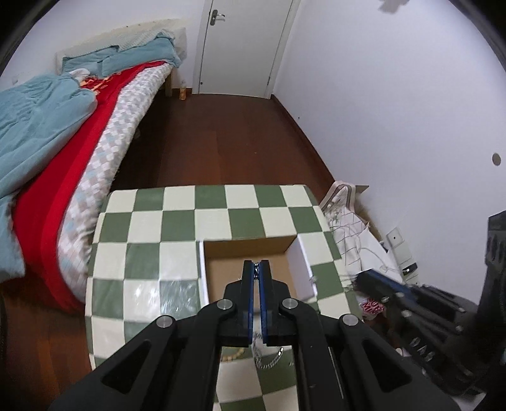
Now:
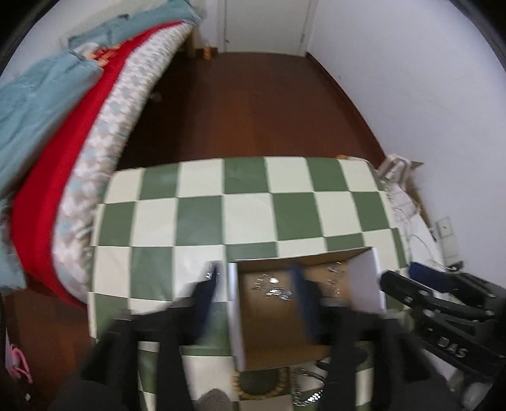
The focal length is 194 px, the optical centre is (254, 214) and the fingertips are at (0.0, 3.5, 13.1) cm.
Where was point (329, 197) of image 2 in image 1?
[272, 211]
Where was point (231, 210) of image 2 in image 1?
[201, 219]
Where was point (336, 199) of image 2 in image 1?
[277, 212]
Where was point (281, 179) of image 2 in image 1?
[235, 199]
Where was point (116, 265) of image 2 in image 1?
[113, 256]
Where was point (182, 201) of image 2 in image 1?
[165, 212]
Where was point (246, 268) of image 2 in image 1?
[211, 256]
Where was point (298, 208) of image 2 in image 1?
[248, 218]
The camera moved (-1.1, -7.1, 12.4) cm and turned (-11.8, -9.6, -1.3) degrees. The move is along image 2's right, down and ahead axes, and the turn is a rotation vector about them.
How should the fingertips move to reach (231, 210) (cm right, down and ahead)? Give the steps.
Match in image 1: (201, 219)
Lens distortion: small
Without the rotation = (201, 219) rotated by (11.8, 9.6, 1.3) degrees = (235, 178)
Parallax in y = 178 - 210 = -32 px
Pixels from centre = 178 - 214 = -36 px
Depth = (focal length · move down - pixels from centre · move ahead) / parallax = (194 · (-7.1) - (-36) · 12.4) / (-32) = (-1377.4 - (-446.4)) / (-32) = -931 / (-32) = 29.1 cm
Right of the camera = (x - centre x) · depth / focal length = (231 - 254) · 29.1 / 194 = -3.5 cm
Down from the camera = (y - centre y) · depth / focal length = (210 - 214) · 29.1 / 194 = -0.6 cm
Offset = (right, down, depth) - fingertips = (-3.5, -0.6, 29.1) - (0.0, 3.5, 13.1) = (-3.5, -4.1, 16.0) cm
If I closed now, would that point be between the fingertips? no
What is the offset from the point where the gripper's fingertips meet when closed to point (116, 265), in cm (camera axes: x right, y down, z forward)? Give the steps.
Match in image 1: (113, 256)
Lens distortion: large, but it mostly cancels out here
Without the rotation = (113, 256) rotated by (11.8, 9.6, 1.3) degrees = (159, 211)
Parallax in y = 211 - 265 = -54 px
Pixels from centre = 211 - 214 = -3 px
Depth = (focal length · move down - pixels from centre · move ahead) / parallax = (194 · (-7.1) - (-3) · 12.4) / (-54) = (-1377.4 - (-37.2)) / (-54) = -1340.2 / (-54) = 24.8 cm
Right of the camera ≈ -22.3 cm
Down from the camera ≈ 8.2 cm
Offset = (right, down, depth) - fingertips = (-22.3, 8.2, 24.8) - (0.0, 3.5, 13.1) = (-22.3, 4.7, 11.7) cm
If I closed now, would that point be between the fingertips? no
